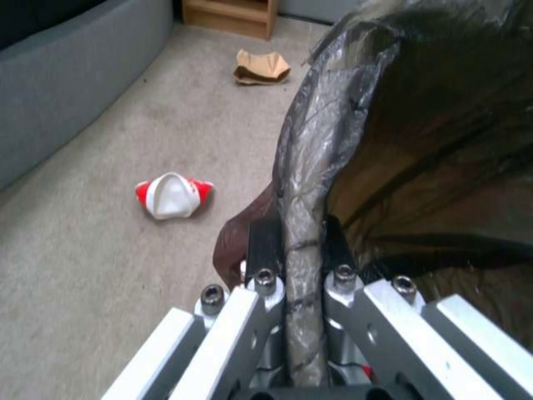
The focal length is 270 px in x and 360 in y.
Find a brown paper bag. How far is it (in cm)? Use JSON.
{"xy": [265, 68], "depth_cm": 97.5}
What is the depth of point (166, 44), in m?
1.077
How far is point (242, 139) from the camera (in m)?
0.754
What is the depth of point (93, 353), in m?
0.398
